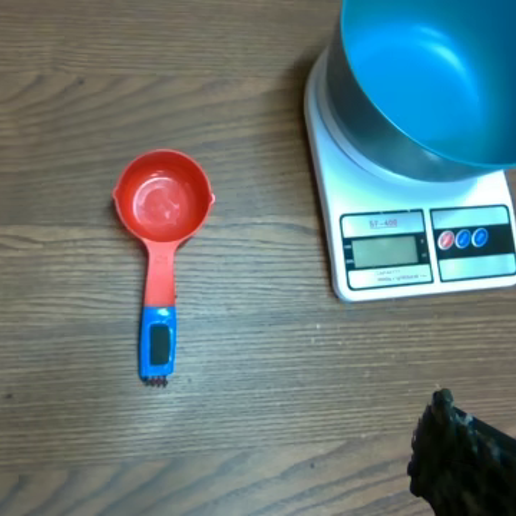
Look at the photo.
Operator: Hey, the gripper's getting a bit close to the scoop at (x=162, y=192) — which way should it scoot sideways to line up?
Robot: Left.
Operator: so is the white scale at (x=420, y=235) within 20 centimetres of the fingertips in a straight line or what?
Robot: No.
